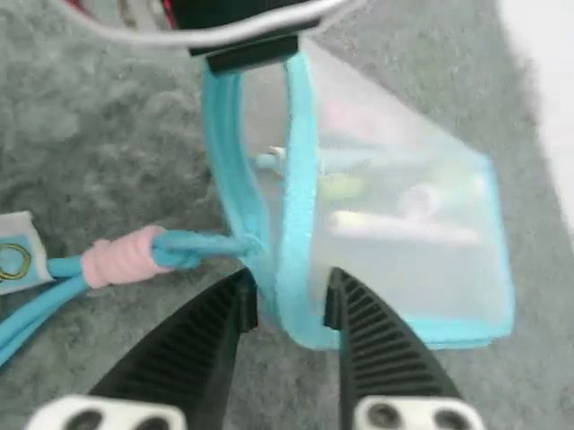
Q: which one is more distant the point at <62, 300> or the point at <356, 33>
A: The point at <356, 33>.
Q: Estimate how far from the lens the point at <360, 354> is. (Unit: cm)
A: 9.3 centimetres.
Q: In terms of distance from the camera, by what margin does the point at <56, 107> exceed the point at <109, 394> in cm?
A: 8.8 centimetres.
Q: what depth is the point at <389, 256> at
(Unit: cm)
A: 24.6 centimetres.
Q: What's the range from the camera to the point at <184, 411> in cm?
A: 7.8 centimetres.
